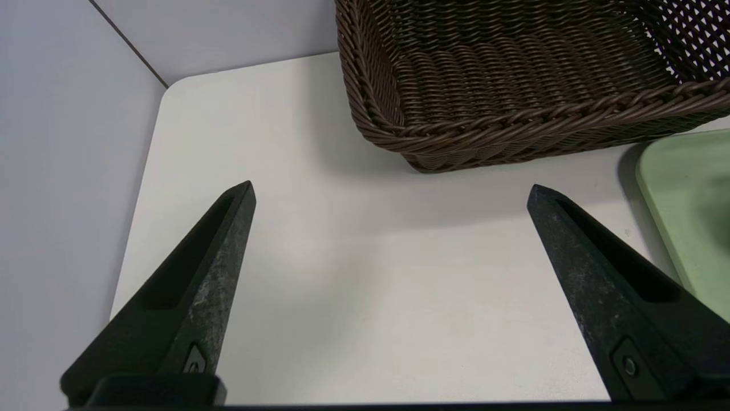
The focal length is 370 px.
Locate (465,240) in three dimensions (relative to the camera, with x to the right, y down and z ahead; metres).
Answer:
(0.080, 0.028, 0.283)

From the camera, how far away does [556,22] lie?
34.7 cm

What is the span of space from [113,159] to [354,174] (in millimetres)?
221

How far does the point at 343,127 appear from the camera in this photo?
34.8 centimetres

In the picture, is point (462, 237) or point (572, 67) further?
point (572, 67)

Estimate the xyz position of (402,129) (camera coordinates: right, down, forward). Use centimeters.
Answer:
(2.4, -4.3, 21.5)

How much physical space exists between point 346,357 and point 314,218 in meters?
0.112

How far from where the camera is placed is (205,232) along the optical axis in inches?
3.57

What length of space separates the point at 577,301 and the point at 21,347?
12.59 inches

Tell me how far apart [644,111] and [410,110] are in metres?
0.175

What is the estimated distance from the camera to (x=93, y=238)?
11.85 inches

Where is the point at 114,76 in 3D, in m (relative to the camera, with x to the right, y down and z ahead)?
(-0.234, -0.119, 0.345)

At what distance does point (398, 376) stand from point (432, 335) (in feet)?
0.117

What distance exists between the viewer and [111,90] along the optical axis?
340mm

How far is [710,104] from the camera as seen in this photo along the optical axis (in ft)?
0.640

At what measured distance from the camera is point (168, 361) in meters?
0.061

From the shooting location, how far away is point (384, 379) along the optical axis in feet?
0.819

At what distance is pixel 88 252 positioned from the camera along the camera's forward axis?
0.296m

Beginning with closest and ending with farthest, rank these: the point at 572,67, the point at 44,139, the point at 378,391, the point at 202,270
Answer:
the point at 202,270 → the point at 378,391 → the point at 44,139 → the point at 572,67

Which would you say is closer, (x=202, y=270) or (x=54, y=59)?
(x=202, y=270)

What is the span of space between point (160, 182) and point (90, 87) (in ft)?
0.323

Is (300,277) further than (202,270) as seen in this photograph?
Yes

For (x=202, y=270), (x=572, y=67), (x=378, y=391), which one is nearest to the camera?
(x=202, y=270)
